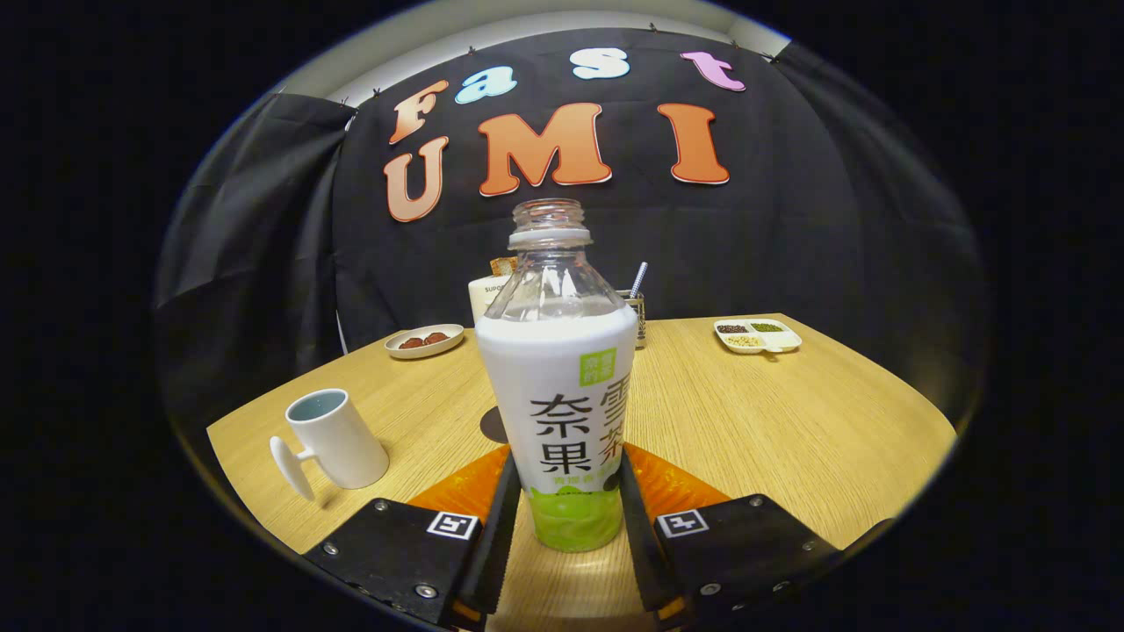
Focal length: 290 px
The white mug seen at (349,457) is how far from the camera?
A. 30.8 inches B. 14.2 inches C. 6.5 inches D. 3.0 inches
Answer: C. 6.5 inches
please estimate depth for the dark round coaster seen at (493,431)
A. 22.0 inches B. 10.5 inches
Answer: B. 10.5 inches
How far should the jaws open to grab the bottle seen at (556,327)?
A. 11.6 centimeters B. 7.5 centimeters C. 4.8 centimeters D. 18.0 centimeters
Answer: C. 4.8 centimeters
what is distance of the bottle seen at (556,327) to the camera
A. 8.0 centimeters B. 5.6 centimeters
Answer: A. 8.0 centimeters
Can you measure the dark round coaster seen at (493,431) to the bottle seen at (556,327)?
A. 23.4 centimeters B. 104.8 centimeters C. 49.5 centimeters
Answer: A. 23.4 centimeters
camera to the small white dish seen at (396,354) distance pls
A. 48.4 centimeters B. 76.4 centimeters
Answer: A. 48.4 centimeters
